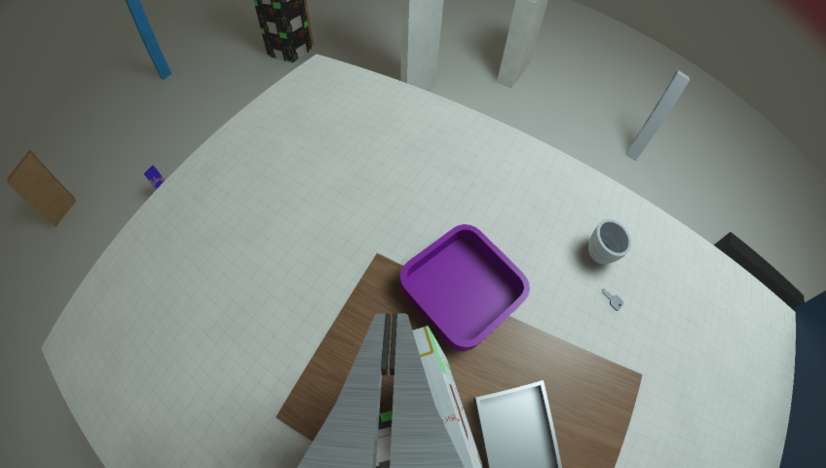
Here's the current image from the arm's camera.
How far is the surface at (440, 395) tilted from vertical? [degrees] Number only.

79

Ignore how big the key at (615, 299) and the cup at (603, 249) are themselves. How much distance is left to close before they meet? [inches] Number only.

1.4

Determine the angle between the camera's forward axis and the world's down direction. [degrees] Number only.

30

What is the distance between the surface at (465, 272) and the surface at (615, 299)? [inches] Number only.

8.4

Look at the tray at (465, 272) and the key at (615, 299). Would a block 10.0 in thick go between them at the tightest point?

no

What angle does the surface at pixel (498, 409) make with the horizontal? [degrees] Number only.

0

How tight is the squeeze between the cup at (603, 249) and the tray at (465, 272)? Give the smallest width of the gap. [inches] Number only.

4.6

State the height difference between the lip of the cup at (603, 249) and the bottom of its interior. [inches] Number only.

1.6

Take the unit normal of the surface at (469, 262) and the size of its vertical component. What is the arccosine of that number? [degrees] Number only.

0

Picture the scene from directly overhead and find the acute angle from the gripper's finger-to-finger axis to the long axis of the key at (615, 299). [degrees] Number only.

49

